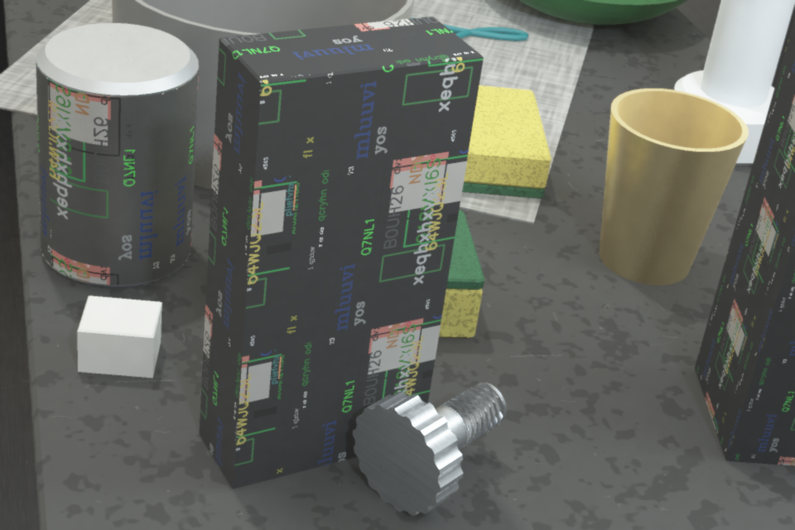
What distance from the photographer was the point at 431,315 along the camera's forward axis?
1.858 feet

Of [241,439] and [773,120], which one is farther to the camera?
[773,120]

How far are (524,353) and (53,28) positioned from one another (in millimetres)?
431

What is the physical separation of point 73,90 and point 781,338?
32.5 centimetres

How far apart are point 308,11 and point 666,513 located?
428 mm

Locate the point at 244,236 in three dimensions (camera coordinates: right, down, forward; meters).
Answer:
(-0.055, -0.010, 0.505)

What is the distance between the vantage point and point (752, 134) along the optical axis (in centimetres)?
85.1

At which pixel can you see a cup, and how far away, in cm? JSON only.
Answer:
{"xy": [664, 180], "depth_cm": 69.4}

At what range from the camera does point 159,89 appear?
62.4 centimetres

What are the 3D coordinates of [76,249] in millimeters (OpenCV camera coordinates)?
(-152, -7, 661)

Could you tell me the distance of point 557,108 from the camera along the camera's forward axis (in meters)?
0.903

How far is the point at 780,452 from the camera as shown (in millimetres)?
615

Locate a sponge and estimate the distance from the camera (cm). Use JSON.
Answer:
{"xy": [507, 145], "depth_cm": 79.0}

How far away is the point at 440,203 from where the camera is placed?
21.10 inches

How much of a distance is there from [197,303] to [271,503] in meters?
0.144

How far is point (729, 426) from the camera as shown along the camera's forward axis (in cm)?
61.6

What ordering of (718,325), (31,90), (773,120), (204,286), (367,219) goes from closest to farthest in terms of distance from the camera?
(367,219) < (773,120) < (718,325) < (204,286) < (31,90)

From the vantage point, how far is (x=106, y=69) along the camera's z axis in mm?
627

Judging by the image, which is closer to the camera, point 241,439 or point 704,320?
point 241,439
